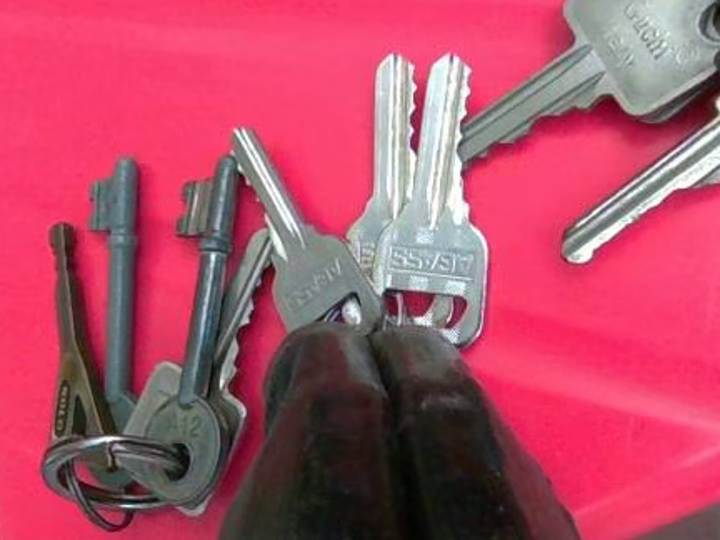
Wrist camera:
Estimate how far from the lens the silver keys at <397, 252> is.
11.1 centimetres, roughly.
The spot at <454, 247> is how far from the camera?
Its depth is about 10.8 centimetres.
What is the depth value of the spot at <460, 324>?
Close to 10.7 centimetres.
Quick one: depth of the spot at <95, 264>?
The camera is 14.8 centimetres from the spot at <95, 264>.
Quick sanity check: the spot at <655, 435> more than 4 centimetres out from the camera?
yep
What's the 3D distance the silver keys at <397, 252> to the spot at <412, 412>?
Around 4.0 centimetres.
